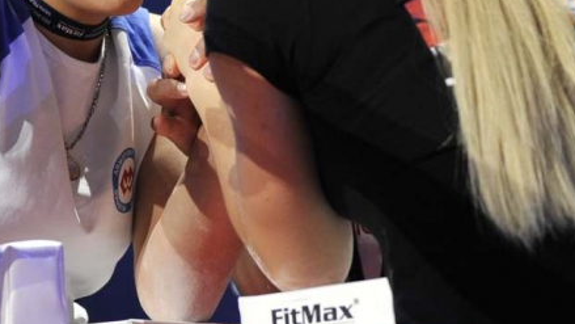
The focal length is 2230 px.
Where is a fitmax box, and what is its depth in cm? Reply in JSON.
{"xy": [321, 311], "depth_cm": 196.1}
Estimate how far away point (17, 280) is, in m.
2.037
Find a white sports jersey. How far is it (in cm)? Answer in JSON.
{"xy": [28, 131], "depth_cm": 247.3}
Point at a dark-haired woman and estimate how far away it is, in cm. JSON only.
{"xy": [70, 42], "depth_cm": 257.6}
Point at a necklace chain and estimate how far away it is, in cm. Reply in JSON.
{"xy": [89, 117], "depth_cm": 256.5}
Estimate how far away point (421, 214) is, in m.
1.885
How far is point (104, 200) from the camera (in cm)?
253.6
